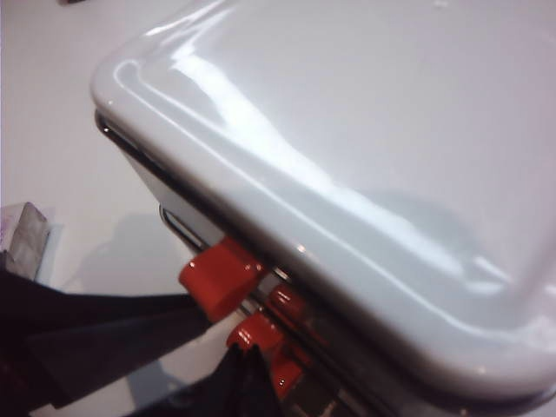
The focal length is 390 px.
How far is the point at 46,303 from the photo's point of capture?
5.10 inches

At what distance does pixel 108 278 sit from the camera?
261 millimetres

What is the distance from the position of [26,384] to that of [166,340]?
4.7 centimetres

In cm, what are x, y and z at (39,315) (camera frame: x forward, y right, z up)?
(12.5, -7.7, -3.4)

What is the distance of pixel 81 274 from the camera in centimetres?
26.6

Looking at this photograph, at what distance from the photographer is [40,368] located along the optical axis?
0.429ft

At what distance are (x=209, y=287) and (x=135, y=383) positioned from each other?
14.5 cm

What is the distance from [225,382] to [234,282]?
3.1 centimetres

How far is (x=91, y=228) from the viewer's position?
0.944 feet

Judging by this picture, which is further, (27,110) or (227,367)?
(27,110)

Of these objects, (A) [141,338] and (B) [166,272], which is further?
(B) [166,272]

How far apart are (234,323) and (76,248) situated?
13.3 cm

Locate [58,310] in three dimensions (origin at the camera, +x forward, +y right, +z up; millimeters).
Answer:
(128, -73, -33)

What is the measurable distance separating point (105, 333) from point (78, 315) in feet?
0.033

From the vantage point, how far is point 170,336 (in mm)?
144

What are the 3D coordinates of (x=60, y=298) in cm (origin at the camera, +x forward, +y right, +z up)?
(13.2, -7.4, -3.0)

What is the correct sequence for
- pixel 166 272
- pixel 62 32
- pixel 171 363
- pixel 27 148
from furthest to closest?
pixel 62 32, pixel 27 148, pixel 166 272, pixel 171 363

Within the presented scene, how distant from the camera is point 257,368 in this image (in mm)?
87

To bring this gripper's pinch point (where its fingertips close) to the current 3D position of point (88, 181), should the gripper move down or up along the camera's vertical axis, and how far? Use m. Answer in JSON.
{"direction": "up", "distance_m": 0.058}

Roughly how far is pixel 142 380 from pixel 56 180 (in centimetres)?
19.0

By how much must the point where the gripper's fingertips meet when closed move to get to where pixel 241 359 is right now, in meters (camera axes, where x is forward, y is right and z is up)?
(0.002, -0.001, 0.000)

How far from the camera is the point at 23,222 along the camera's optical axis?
0.866 ft

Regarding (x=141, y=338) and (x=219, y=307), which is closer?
(x=219, y=307)

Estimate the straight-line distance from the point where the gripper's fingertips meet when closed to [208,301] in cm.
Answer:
2.1

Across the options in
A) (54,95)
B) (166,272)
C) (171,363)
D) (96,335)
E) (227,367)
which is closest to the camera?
(227,367)

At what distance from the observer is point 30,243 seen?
10.54 inches
